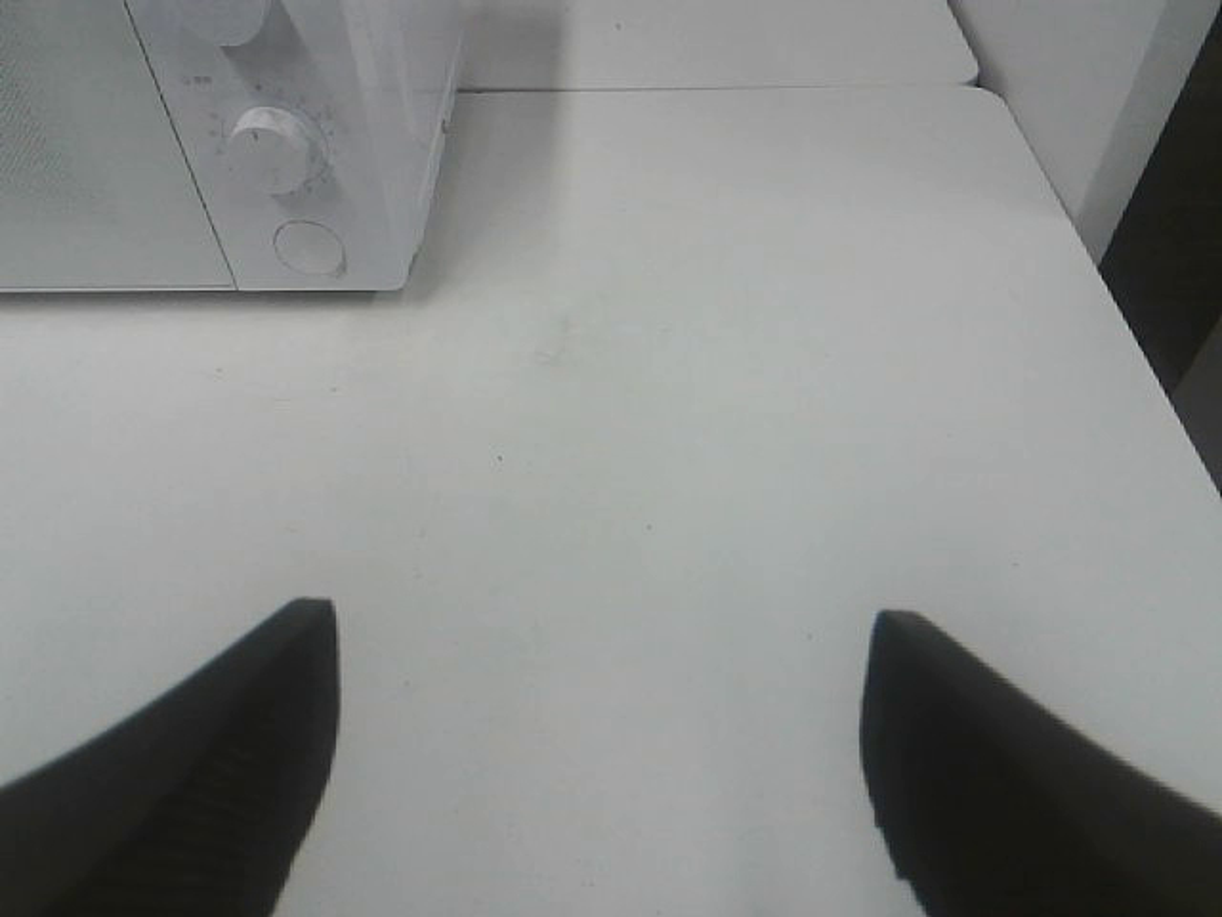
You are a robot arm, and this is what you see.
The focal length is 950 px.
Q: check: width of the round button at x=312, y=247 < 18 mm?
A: nope
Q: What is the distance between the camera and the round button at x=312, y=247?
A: Somewhere near 19 in.
